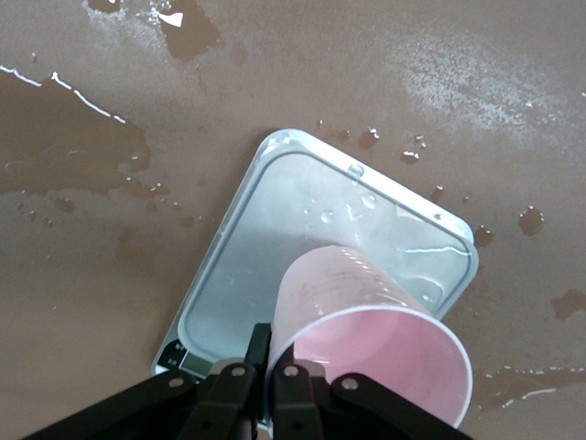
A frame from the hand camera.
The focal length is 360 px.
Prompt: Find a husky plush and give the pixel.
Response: The camera can't see the husky plush from here.

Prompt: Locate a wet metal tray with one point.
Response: (276, 238)

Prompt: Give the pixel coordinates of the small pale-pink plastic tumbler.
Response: (372, 345)

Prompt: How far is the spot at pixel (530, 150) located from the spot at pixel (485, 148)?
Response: 1.2 in

